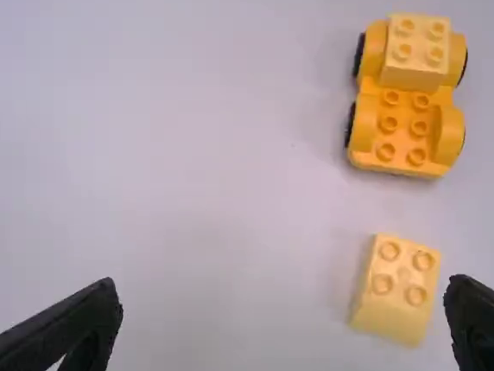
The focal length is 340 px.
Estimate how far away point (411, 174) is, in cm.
18.1
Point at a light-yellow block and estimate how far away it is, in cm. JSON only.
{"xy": [417, 53], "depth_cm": 17.3}
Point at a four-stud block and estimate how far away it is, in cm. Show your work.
Position in the image: (397, 284)
Edges: (383, 336), (410, 241)
Size in pixels = √((410 - 383)² + (336 - 241)²) = 99 px
True size ≈ 4.6 cm
Depth = focal length · true size / size in pixels = 340 · 4.6 / 99 = 15.8 cm
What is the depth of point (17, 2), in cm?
24.9
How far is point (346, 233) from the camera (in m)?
0.19
